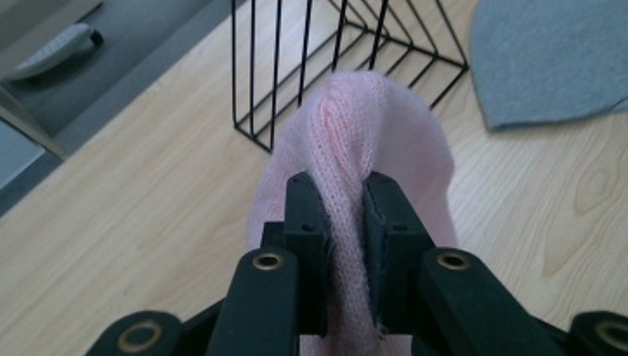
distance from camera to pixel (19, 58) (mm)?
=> 1117 millimeters
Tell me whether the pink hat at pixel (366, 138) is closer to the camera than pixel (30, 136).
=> yep
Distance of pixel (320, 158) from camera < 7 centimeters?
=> nope
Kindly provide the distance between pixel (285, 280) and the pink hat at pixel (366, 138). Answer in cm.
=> 6 centimeters
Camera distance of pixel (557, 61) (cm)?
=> 36 centimeters
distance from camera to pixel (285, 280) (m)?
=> 0.07 meters
